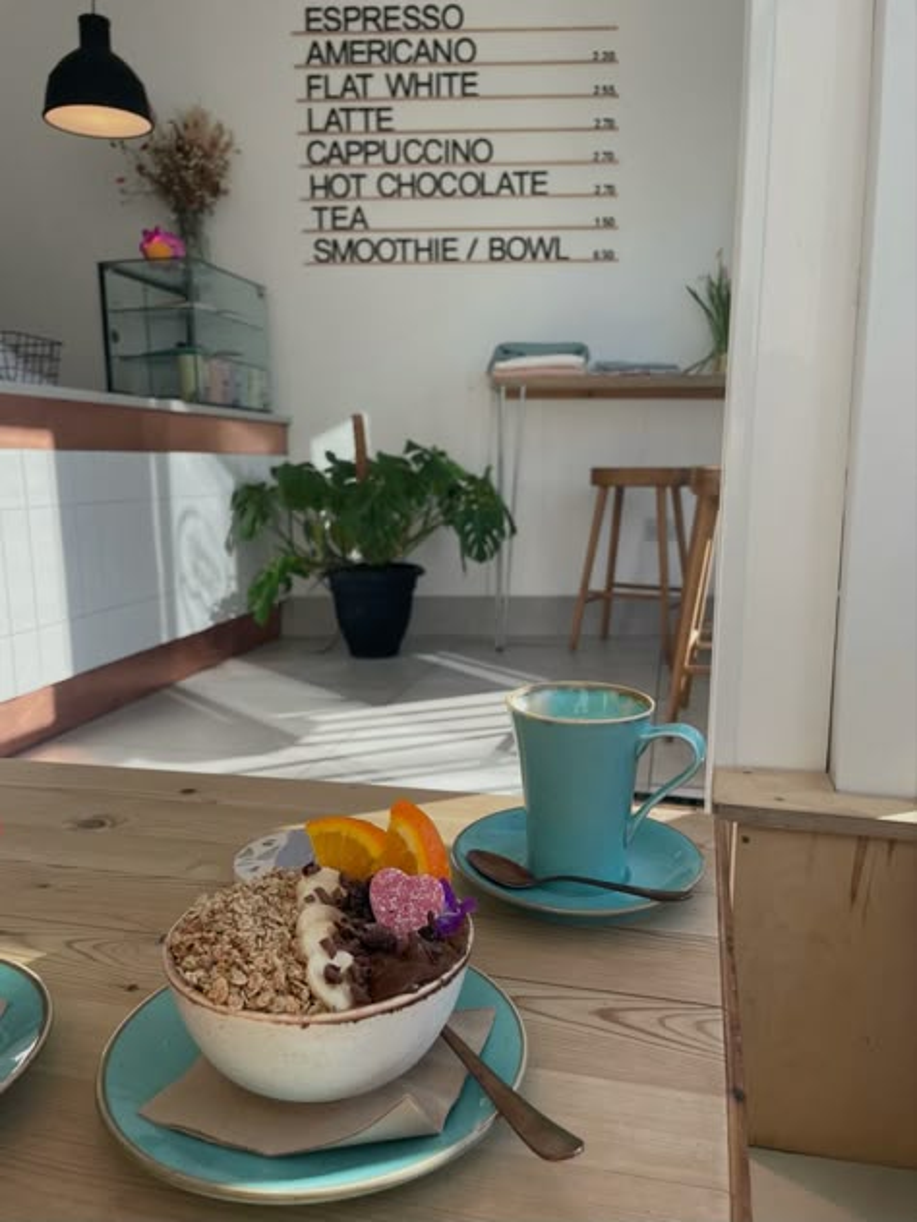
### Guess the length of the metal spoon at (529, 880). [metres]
0.132

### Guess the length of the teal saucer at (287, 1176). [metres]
0.167

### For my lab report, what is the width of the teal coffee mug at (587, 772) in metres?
0.124

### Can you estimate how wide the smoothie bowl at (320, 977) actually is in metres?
0.131

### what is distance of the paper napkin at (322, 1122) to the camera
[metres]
0.582

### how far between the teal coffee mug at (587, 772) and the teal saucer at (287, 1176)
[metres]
0.316

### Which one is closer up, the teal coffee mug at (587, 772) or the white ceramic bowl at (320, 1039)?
white ceramic bowl

